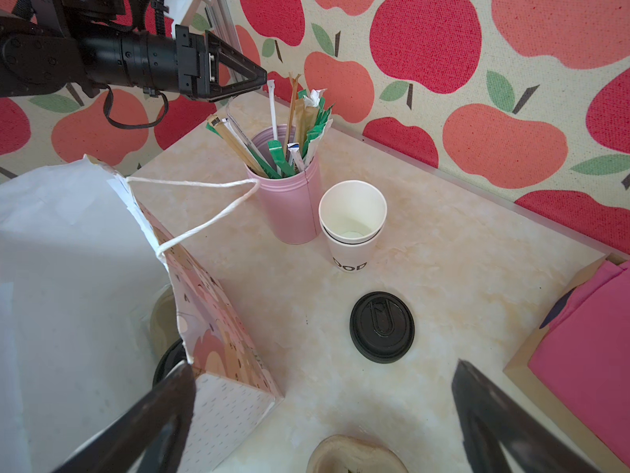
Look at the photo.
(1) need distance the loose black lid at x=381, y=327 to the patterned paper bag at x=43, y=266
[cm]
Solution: 37.1 centimeters
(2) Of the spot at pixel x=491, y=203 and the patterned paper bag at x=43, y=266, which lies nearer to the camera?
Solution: the patterned paper bag at x=43, y=266
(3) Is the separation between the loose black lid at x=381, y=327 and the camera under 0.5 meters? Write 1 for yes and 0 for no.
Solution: 1
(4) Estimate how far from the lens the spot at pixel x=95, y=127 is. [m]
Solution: 0.568 meters
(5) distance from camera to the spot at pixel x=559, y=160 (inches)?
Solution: 15.5 inches
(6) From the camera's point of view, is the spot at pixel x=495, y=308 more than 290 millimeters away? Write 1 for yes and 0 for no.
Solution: 1
